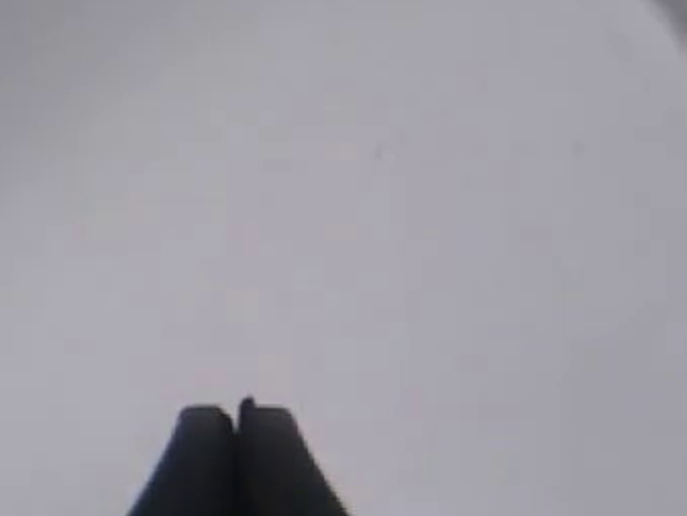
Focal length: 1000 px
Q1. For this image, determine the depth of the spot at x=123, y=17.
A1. 17.4 inches

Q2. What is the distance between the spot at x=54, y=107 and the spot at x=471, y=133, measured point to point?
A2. 7.6 inches

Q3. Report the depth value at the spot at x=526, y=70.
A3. 14.5 inches

